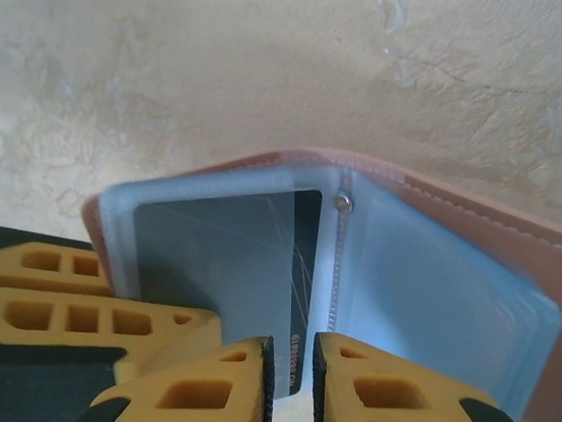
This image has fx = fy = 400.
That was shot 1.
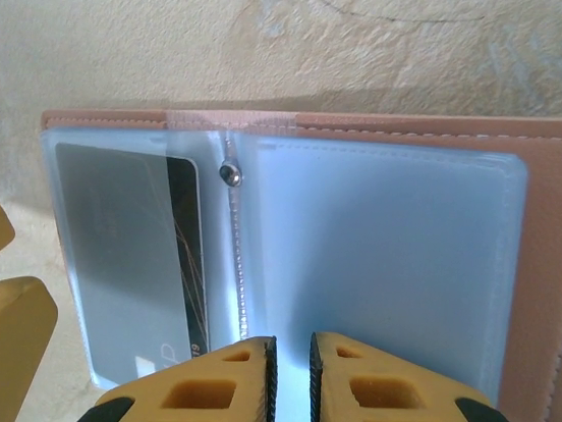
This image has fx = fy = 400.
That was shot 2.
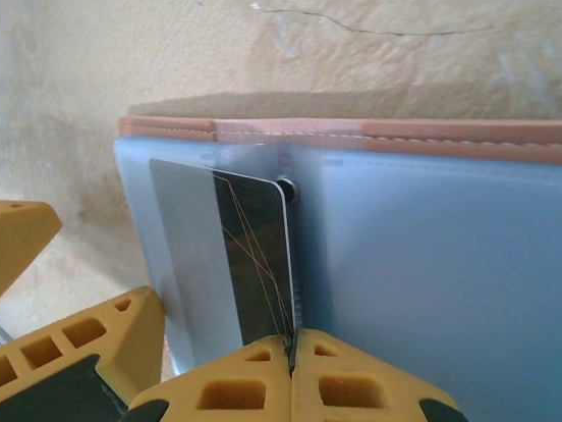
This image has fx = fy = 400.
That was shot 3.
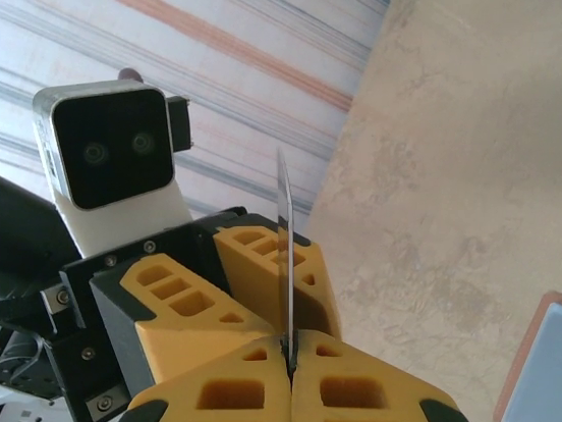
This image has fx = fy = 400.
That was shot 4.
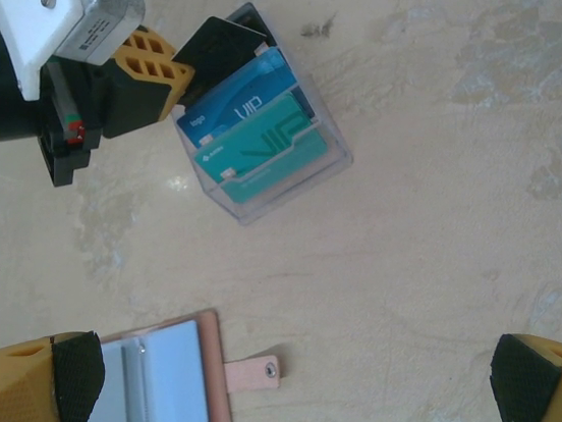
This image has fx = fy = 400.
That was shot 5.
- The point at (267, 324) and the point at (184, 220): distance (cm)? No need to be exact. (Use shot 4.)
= 9
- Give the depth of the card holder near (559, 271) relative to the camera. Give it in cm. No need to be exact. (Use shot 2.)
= 7
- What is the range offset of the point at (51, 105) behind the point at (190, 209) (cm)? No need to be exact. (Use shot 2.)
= 4
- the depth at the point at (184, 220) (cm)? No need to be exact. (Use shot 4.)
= 18
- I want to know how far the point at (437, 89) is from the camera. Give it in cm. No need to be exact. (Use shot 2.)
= 8
